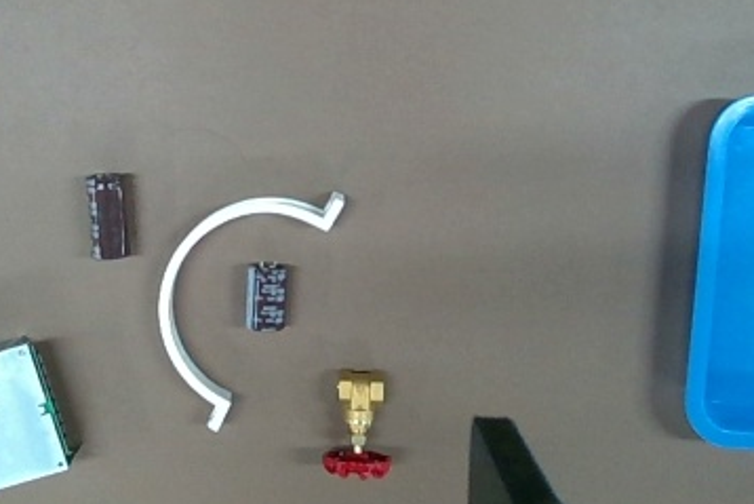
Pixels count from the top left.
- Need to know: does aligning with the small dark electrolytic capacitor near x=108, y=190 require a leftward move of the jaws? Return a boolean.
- true
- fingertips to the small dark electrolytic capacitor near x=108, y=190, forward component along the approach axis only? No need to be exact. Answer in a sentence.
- To be level with the small dark electrolytic capacitor near x=108, y=190, the gripper must still advance 0.43 metres.
